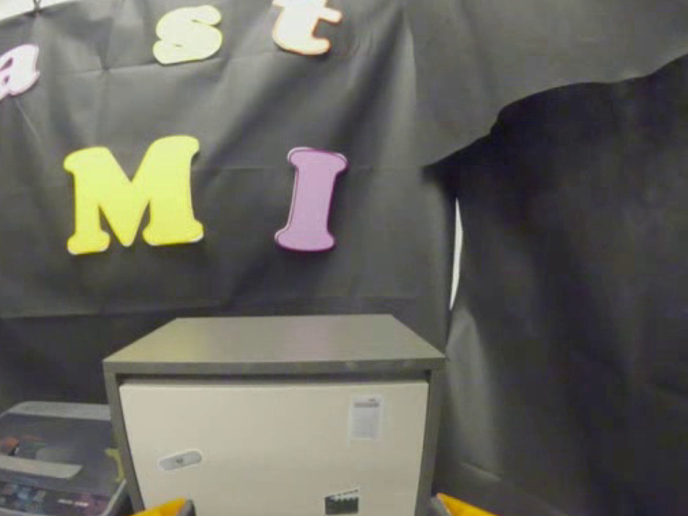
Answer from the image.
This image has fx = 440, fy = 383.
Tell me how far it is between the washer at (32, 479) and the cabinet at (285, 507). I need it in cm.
40.1
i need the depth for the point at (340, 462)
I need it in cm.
46.3
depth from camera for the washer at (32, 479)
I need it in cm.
44.8
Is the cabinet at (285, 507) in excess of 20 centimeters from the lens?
yes
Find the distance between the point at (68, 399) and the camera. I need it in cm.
96.5
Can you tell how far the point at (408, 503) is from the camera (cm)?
48.0
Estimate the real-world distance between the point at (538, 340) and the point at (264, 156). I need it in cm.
80.3
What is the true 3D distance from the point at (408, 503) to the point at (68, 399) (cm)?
97.1
